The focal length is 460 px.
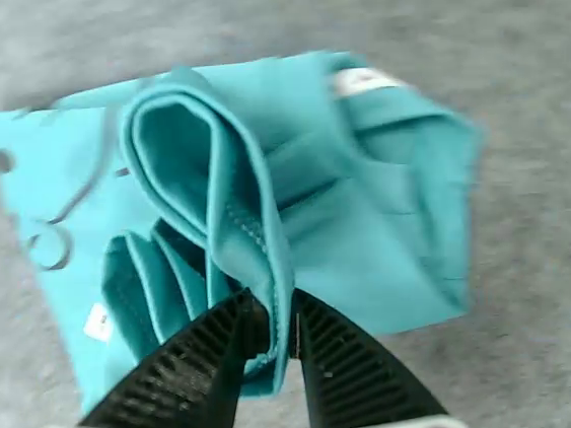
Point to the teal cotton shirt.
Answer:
(373,184)

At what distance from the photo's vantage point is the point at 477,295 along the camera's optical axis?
0.21 m

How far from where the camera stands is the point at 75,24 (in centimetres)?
18.1

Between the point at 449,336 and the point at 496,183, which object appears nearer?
the point at 496,183

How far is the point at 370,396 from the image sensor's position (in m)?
0.09

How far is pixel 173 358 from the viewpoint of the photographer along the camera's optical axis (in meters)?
0.10

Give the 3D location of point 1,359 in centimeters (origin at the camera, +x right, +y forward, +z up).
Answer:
(-14.0, 22.9, -7.2)

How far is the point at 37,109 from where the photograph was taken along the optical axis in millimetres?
190

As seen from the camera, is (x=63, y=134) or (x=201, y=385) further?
(x=63, y=134)

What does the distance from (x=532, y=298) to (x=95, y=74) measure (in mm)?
212

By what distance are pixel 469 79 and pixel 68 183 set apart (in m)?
0.16

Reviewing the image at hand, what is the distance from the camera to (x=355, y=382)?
89 mm

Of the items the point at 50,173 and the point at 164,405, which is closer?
the point at 164,405

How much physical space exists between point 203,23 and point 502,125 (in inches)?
4.93

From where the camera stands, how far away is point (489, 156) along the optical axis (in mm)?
191

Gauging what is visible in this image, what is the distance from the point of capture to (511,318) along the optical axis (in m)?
0.21

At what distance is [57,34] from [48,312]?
0.12 meters

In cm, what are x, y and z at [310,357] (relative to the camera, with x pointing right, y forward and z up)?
(0.5, 9.8, -3.0)
